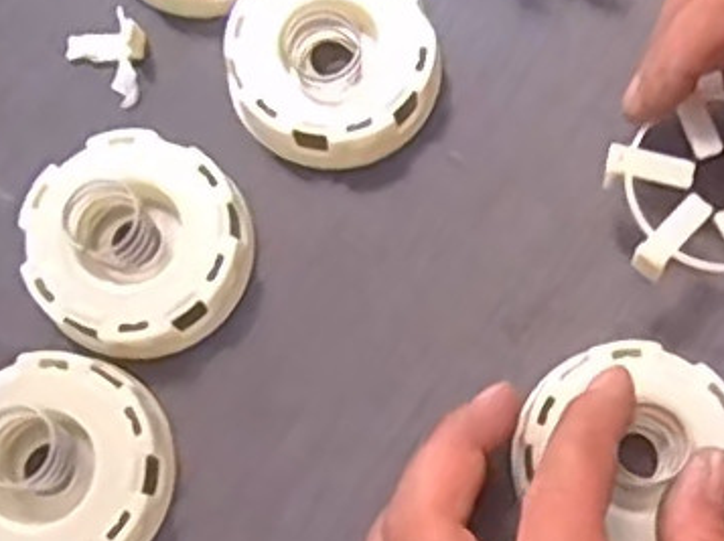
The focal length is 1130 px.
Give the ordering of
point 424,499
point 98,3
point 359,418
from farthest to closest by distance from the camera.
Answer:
point 98,3 > point 359,418 > point 424,499

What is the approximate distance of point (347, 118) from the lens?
0.344 metres

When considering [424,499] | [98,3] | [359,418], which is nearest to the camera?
[424,499]

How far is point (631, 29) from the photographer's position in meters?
0.367

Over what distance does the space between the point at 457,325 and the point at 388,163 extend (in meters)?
0.057

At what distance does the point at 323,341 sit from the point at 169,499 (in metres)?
0.064

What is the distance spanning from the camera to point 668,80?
1.010ft

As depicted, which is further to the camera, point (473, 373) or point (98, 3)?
point (98, 3)

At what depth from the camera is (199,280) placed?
0.334 m

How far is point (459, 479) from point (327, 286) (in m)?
0.082

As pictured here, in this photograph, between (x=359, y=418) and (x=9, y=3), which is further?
(x=9, y=3)

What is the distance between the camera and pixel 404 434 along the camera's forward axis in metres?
0.336

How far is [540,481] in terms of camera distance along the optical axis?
280 millimetres

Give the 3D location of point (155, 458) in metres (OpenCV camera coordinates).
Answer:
(-0.058, 0.053, 0.324)

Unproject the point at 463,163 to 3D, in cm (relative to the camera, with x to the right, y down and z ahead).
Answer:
(3.2, -3.4, 35.4)

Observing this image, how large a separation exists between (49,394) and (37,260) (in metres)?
0.040

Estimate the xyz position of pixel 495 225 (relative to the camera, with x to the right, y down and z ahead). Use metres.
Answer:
(0.042, -0.014, 0.349)

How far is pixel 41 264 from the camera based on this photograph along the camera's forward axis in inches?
13.28

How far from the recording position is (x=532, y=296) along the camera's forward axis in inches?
13.51

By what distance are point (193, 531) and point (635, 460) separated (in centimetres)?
13.0

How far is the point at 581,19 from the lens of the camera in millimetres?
369

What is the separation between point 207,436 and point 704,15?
185mm
